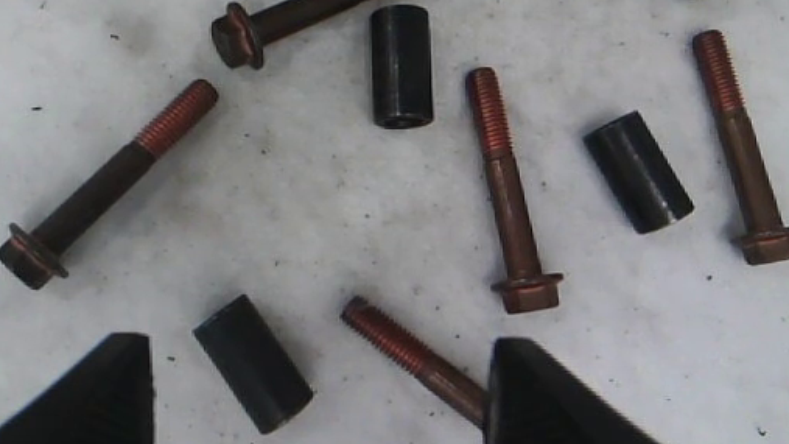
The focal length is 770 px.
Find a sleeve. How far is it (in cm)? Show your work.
Location: (255, 363)
Opposite edges: (218, 310), (291, 418)
Size in the image = sqrt((291 - 218)**2 + (418 - 310)**2) = 130 px
True size ~ 3.4 cm
Depth = focal length * true size / size in the image = 770 * 3.4 / 130 = 20.1 cm
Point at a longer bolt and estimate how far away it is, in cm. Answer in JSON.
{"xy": [108, 186], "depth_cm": 21.0}
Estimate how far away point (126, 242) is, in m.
0.217
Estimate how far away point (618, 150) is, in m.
0.225
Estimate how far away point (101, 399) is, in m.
0.093
